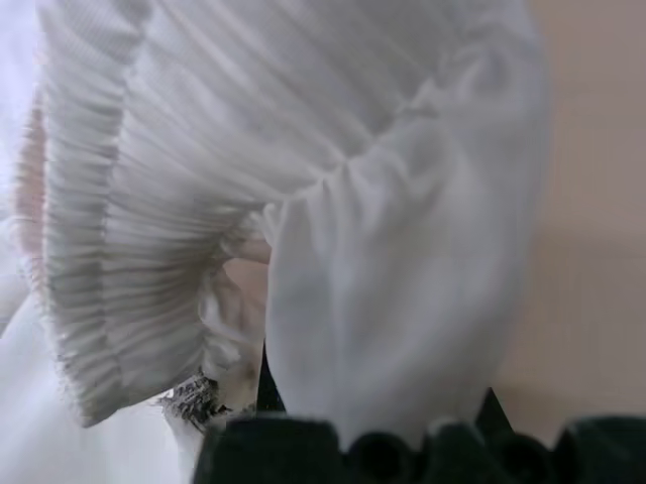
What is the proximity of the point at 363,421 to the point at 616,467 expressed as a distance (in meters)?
0.078

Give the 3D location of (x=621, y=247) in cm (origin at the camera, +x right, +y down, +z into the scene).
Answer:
(16.8, 0.4, 21.8)

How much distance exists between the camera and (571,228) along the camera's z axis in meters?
0.226

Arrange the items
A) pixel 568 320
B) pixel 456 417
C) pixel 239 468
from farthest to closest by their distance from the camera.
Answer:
pixel 568 320 > pixel 456 417 > pixel 239 468

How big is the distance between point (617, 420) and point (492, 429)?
0.027 m

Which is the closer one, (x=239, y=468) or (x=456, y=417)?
(x=239, y=468)

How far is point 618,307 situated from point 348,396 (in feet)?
0.555

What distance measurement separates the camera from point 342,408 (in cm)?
12.6

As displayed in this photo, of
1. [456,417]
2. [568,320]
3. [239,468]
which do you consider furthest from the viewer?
[568,320]

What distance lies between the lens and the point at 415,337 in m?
0.138

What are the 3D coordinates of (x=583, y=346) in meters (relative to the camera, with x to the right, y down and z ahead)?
(0.136, 0.054, 0.203)

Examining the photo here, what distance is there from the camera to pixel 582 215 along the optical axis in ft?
0.748

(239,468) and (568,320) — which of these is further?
(568,320)

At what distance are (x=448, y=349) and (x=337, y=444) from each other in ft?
0.295

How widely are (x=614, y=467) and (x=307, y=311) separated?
0.105m

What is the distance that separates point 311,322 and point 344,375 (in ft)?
0.078

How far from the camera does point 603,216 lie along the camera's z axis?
0.226 meters

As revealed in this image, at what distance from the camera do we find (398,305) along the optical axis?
14.7 centimetres

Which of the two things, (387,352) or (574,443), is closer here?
(574,443)

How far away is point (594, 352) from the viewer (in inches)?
7.91

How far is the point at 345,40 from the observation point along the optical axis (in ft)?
0.528

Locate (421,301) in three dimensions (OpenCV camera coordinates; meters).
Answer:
(0.038, 0.023, 0.148)

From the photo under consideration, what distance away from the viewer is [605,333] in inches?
8.02
